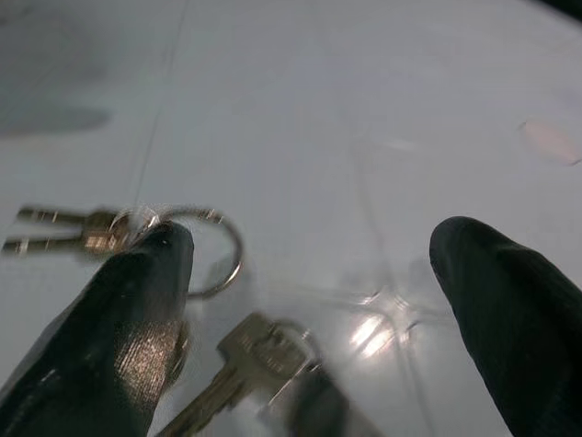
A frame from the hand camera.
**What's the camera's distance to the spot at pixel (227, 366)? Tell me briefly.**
Roughly 11.7 cm from the viewpoint.

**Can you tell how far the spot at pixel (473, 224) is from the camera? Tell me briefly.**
Looks like 9.2 cm.

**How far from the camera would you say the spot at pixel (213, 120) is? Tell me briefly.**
Approximately 18.7 cm.

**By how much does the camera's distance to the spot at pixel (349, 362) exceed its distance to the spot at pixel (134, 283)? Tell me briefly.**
5.7 cm farther.

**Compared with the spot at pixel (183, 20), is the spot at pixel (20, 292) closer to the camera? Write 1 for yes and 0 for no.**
1

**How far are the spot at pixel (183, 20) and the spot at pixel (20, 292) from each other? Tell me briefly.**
approx 19.9 cm

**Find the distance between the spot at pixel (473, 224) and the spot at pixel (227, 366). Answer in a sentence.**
I'd say 8.3 cm.

